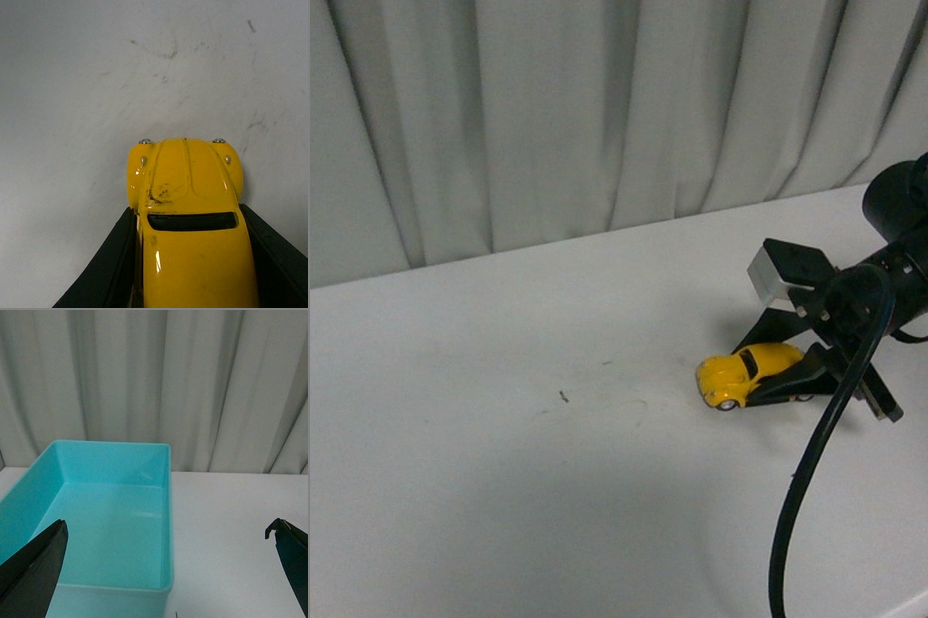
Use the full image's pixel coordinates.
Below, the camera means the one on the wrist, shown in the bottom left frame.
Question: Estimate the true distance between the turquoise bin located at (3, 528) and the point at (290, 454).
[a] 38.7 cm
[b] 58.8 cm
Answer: b

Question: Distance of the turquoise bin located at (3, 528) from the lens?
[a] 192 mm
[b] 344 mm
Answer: b

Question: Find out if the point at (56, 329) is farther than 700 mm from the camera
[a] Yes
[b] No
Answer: b

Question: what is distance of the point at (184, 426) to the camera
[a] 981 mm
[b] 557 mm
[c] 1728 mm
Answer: b

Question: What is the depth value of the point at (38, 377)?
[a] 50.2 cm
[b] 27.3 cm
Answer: a

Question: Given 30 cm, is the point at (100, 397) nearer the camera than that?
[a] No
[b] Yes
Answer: a

